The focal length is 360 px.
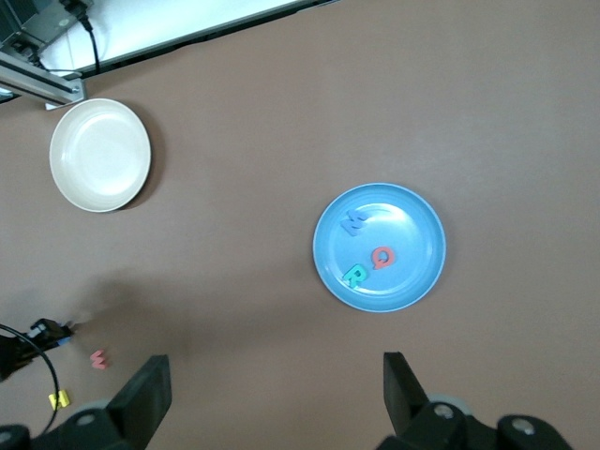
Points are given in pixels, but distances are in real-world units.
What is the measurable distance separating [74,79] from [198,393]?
0.619m

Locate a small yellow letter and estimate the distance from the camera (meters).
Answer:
(64, 397), 0.687 meters

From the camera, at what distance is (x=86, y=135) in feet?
2.152

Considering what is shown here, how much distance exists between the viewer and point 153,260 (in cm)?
64.7

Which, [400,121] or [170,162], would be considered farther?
[170,162]

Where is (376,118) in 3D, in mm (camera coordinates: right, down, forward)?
(117, -170, 569)

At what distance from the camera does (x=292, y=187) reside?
597mm

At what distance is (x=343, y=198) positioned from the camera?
1.855 feet

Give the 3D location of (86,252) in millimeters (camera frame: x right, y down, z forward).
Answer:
(-401, 48, 671)

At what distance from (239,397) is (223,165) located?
402 mm

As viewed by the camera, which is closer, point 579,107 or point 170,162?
point 579,107

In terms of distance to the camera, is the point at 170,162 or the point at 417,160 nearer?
the point at 417,160

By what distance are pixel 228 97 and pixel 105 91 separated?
0.777ft

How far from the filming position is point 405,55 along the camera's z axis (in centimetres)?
55.7

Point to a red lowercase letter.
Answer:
(97,357)

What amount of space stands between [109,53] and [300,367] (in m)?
0.651

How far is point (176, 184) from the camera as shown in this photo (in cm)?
63.3

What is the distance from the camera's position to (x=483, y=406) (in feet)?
1.829

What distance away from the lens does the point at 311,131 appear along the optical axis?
0.588 meters
